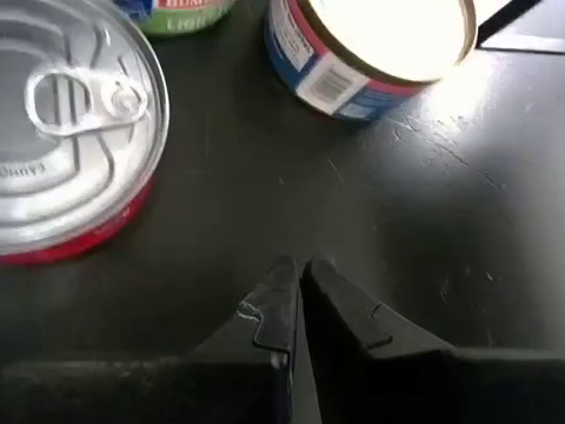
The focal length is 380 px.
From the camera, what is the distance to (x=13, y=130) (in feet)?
0.32

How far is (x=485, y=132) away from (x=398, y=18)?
10.1 centimetres

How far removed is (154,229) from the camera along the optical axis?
137 millimetres

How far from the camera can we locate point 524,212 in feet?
0.70

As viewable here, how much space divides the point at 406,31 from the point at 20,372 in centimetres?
16.2

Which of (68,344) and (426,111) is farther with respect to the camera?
(426,111)

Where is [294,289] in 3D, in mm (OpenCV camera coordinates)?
(3, 17, 83)

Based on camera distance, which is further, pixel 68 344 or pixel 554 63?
pixel 554 63

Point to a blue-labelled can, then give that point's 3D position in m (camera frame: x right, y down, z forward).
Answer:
[365, 48], at (0.030, -0.059, 0.139)

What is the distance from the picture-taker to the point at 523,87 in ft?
0.79

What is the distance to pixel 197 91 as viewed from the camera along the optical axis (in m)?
0.16

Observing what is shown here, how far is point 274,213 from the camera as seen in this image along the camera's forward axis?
0.16m

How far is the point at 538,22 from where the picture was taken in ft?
0.87

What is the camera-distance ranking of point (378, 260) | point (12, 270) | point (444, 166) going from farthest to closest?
point (444, 166) > point (378, 260) > point (12, 270)

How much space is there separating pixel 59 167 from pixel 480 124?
8.32 inches

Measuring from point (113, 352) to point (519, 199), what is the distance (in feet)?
0.70

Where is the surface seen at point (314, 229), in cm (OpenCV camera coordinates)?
(1.3, 0.7, 16.2)

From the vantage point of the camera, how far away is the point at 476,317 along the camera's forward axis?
0.603 feet

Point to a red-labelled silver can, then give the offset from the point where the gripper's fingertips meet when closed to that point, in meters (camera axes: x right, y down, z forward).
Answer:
(13, 118), offset (-0.078, -0.042, -0.012)
